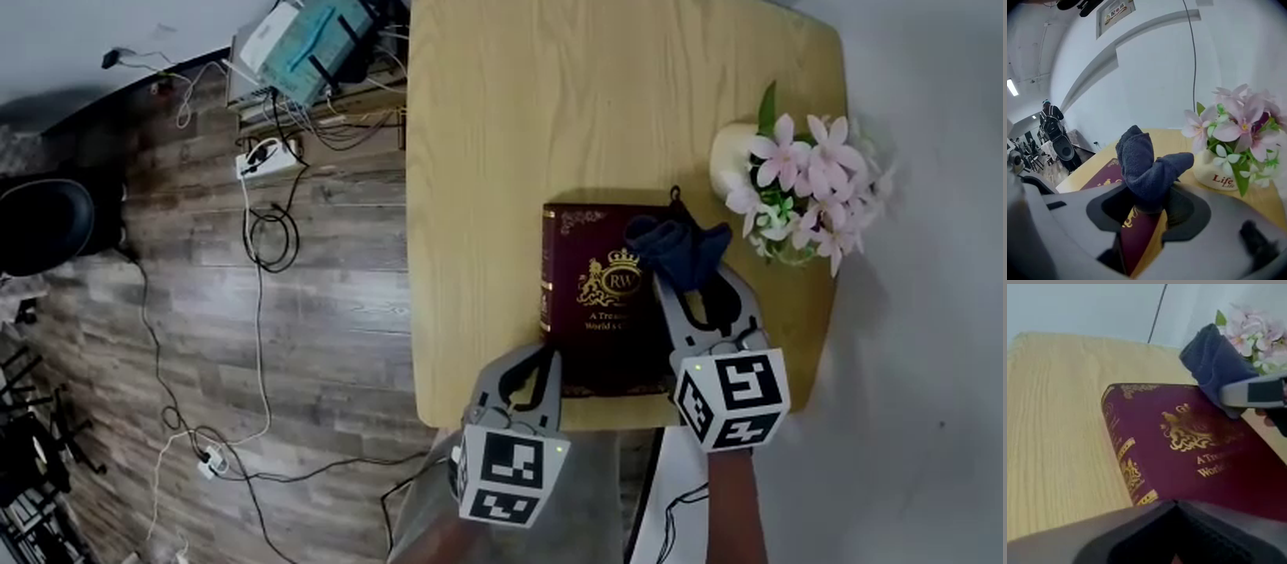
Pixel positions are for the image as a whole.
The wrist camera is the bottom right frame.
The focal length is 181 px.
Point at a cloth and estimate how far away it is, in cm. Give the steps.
Pixel: (1213, 359)
Edge pixels: (1202, 389), (1240, 353)
Size in the image = √((1240 - 1202)² + (389 - 353)²) = 52 px
Physical size ≈ 6.0 cm
Depth = focal length × physical size / size in the image = 181 × 6.0 / 52 = 20.9 cm
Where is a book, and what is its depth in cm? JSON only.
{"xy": [1198, 454], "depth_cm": 15.5}
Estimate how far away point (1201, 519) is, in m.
0.08
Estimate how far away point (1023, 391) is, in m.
0.20
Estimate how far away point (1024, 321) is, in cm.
43.6
